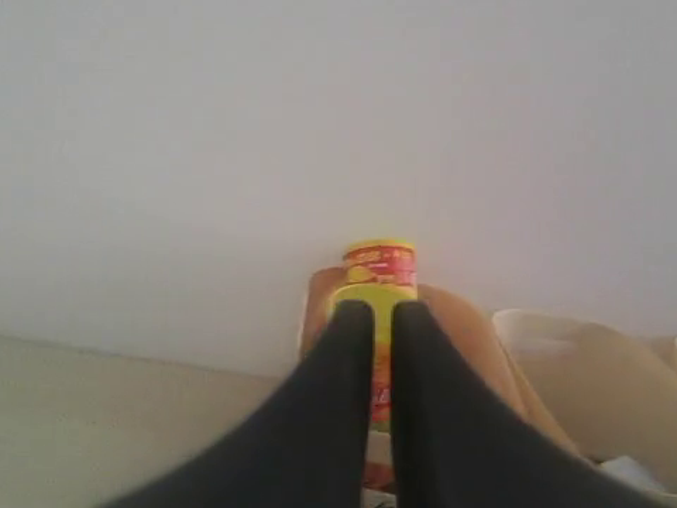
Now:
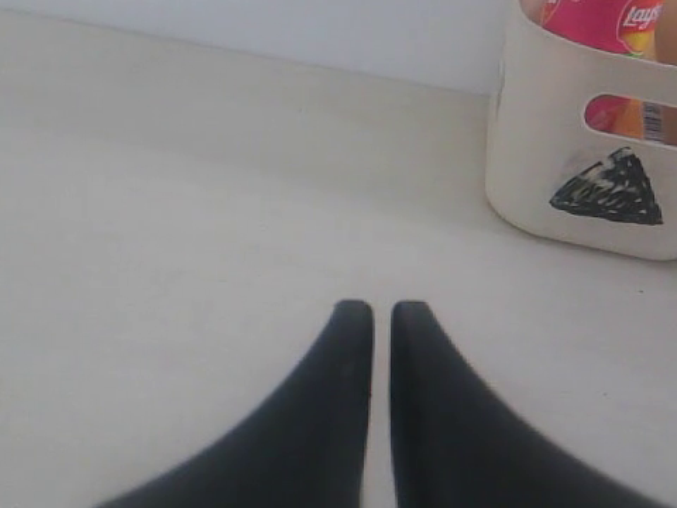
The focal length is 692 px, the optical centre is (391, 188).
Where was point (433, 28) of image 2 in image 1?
[232, 322]
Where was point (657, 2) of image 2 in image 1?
hidden
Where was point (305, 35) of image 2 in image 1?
[104, 328]
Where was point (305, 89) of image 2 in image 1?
[98, 391]
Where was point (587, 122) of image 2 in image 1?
hidden
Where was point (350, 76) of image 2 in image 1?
[148, 367]
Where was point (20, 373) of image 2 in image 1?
out of view
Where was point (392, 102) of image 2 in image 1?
[188, 399]
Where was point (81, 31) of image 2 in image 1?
out of view
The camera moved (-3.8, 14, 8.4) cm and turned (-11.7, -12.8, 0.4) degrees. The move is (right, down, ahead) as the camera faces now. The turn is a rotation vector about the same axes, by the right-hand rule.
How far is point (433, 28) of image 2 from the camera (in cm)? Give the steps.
In image 1: (232, 322)
Lens distortion: small
Without the rotation = (232, 322) rotated by (11.7, 12.8, -0.4) degrees = (392, 177)
Disparity in y = 177 − 28 = 149 px
Pixels from centre = 177 − 188 = -11 px
Depth = (focal length × move down − pixels from centre × move ahead) ÷ disparity = (692 × 14 − (-11) × 8.4) ÷ 149 = (9688 − (-92.4)) ÷ 149 = 9780.4 ÷ 149 = 65.6 cm
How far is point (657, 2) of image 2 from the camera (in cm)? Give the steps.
In image 1: hidden, so can't triangulate
Depth by eye ≈ 39.9 cm
